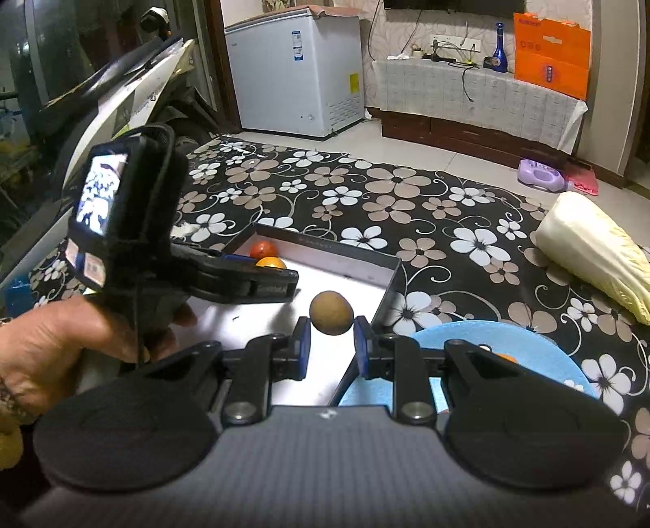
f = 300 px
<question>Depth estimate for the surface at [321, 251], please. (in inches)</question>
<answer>I'd say 12.2 inches.</answer>
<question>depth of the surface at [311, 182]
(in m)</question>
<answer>About 0.488 metres.</answer>
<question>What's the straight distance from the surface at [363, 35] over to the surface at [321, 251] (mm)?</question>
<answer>Straight line: 2170 millimetres.</answer>
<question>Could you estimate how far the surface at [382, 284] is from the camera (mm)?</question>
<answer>It's about 295 millimetres away.</answer>
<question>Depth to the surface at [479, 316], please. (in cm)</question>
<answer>That's 26.1 centimetres.</answer>
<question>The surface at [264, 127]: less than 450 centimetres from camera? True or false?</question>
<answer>True</answer>
